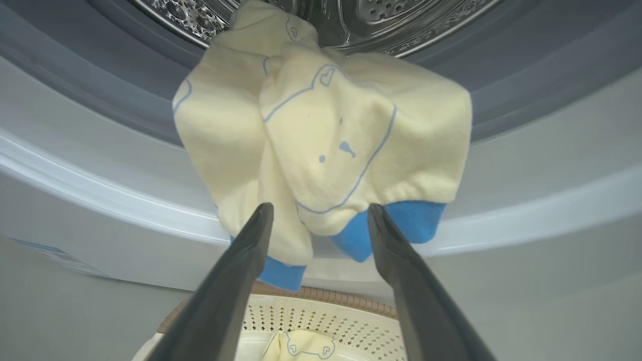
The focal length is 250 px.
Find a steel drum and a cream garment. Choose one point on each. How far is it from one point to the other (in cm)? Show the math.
Steel drum: at (381, 20), depth ≈ 40.8 cm
Cream garment: at (321, 145), depth ≈ 11.1 cm
Gap in the image plane ≈ 26.5 cm
Depth gap = 40.8 - 11.1 = 29.7 cm
Distance = √(gap in the image plane² + depth gap²) = √(26.5² + 29.7²) = 39.8 cm
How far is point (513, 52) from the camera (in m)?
0.10
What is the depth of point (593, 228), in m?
0.14
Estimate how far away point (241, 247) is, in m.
0.08
